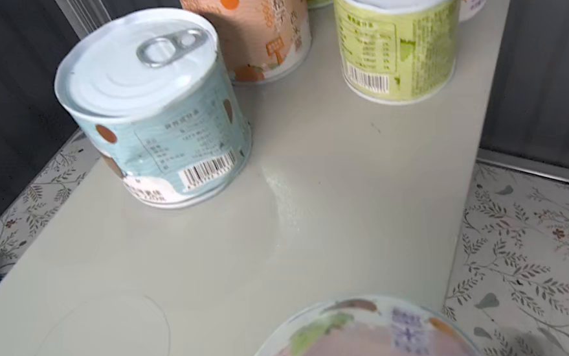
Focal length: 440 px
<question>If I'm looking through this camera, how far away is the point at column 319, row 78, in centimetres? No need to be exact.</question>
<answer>About 29 centimetres.</answer>
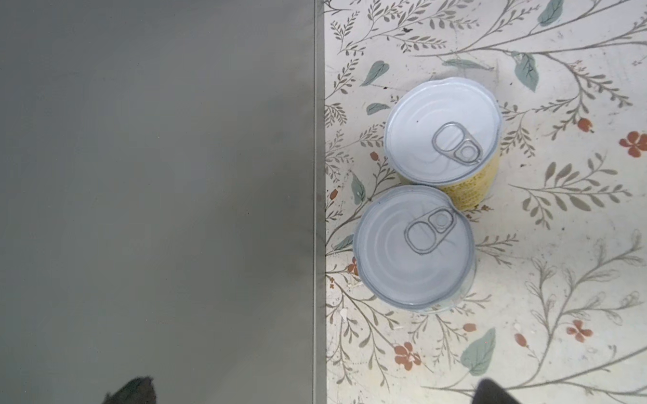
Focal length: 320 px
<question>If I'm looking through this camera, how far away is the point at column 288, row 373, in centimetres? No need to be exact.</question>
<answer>About 22 centimetres.</answer>
